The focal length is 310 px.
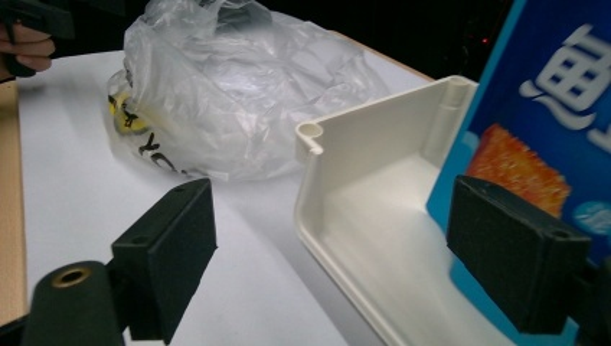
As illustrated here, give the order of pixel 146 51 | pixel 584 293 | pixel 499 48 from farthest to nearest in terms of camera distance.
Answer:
pixel 146 51, pixel 499 48, pixel 584 293

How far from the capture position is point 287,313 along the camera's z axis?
0.198 m

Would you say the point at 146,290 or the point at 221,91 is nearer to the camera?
the point at 146,290

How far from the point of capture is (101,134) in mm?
328

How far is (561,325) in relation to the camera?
0.068 meters

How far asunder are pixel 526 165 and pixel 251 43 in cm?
38.5

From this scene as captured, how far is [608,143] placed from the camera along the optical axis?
0.140 m

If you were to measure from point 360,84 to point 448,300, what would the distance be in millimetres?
208

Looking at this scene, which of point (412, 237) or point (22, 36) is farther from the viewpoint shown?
point (22, 36)

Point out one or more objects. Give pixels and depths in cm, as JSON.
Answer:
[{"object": "pouch", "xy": [555, 108], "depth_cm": 15.9}]

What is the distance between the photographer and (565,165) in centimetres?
15.8

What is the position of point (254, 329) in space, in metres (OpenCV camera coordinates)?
(-0.031, 0.096, 0.191)

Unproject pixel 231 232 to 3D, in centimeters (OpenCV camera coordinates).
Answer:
(-5.8, 4.7, 24.5)

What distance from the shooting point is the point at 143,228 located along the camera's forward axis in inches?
2.71

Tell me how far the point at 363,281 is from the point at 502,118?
5.42 inches

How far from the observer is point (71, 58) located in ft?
1.491

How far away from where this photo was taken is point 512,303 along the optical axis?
0.073 meters

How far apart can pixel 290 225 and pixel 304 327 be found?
0.271 feet
